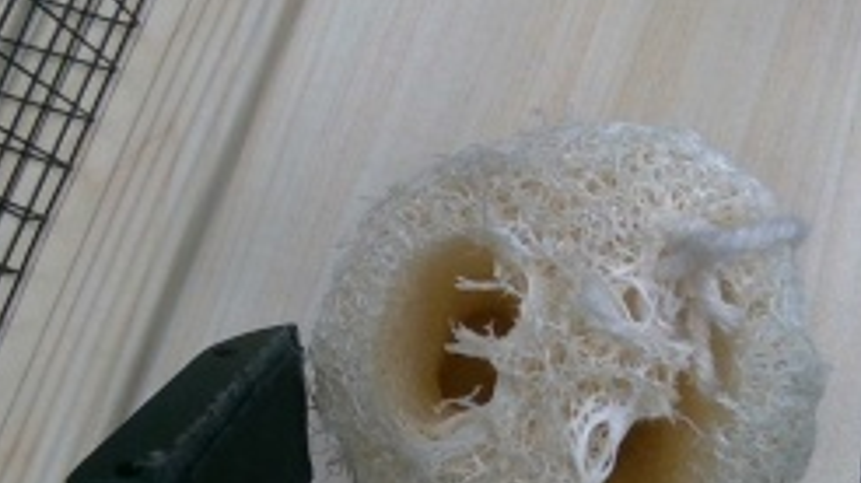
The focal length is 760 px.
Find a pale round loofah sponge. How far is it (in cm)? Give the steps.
Pixel: (565, 362)
Endpoints: (322, 414), (810, 340)
Size in pixels = √((810 − 322)² + (414 − 340)²) = 494 px
Actual size ≈ 5.8 cm
Distance from the camera = focal length × actual size ÷ size in pixels = 760 × 5.8 ÷ 494 = 8.9 cm
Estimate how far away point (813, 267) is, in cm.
16.8
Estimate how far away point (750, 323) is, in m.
0.08
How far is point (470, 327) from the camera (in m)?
0.10
